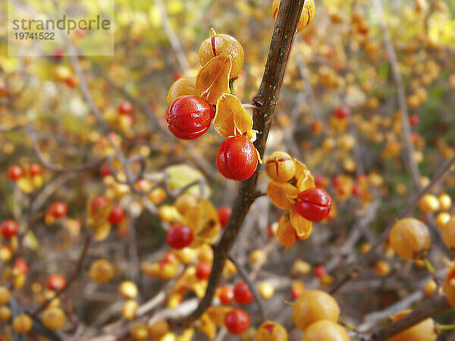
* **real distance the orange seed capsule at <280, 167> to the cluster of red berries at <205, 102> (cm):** 2.0
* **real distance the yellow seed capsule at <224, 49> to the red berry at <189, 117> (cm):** 1.4
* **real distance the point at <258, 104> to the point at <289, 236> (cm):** 3.0
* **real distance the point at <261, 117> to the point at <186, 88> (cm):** 1.6
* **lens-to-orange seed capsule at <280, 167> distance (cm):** 9.1
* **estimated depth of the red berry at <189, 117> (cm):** 8.0
